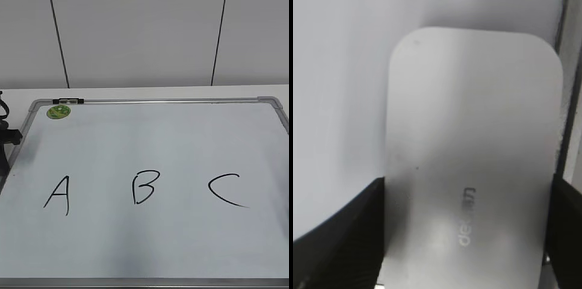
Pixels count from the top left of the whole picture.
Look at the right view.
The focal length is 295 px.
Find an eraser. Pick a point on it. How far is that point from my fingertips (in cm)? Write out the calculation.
Where the fingertips would meet: pixel (465, 195), depth ≈ 12.1 cm
Eraser: pixel (473, 120), depth ≈ 10.3 cm
Ahead = object depth − fingertip depth = 10.3 − 12.1 = -1.8 cm
Right of the fingertips ≈ 0.3 cm
Down from the fingertips ≈ -3.0 cm
Distance = √(ahead² + right² + down²) = √((-1.8)² + 0.3² + (-3.0)²) = 3.5 cm
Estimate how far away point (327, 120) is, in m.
0.152
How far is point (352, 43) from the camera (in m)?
0.145
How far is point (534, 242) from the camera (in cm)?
10.9
